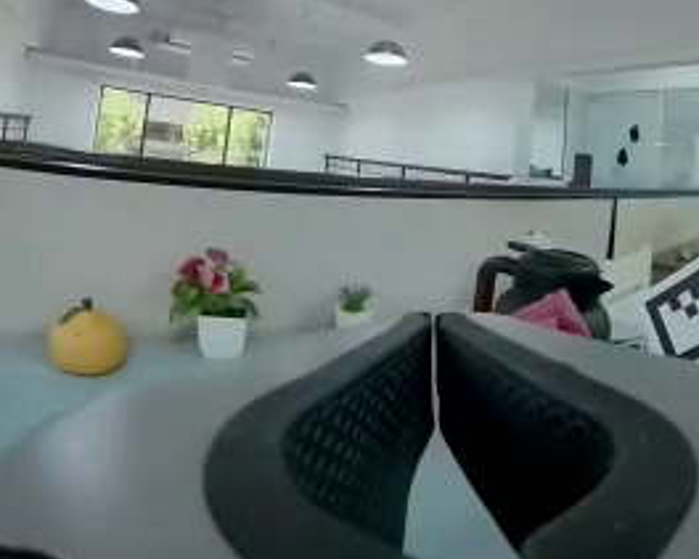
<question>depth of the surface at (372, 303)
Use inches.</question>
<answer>It's about 30.7 in away.</answer>
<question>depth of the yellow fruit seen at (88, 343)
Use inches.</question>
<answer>It's about 19.2 in away.</answer>
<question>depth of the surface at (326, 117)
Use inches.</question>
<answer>It's about 220.9 in away.</answer>
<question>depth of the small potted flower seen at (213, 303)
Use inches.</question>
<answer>It's about 21.9 in away.</answer>
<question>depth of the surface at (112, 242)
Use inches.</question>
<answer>It's about 21.4 in away.</answer>
